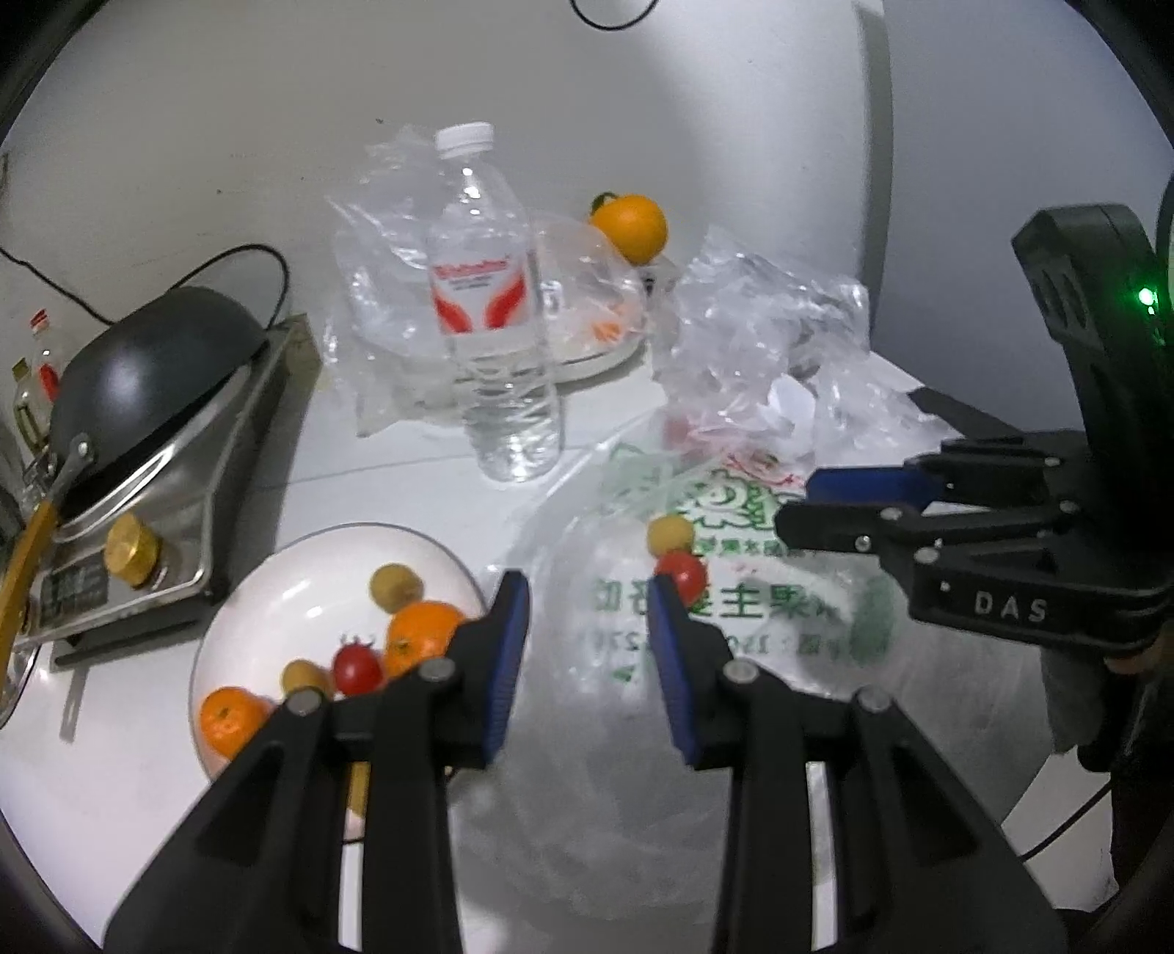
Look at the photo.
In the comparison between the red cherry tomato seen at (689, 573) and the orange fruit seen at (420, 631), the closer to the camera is the orange fruit.
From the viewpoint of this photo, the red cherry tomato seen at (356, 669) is 0.168 metres away.
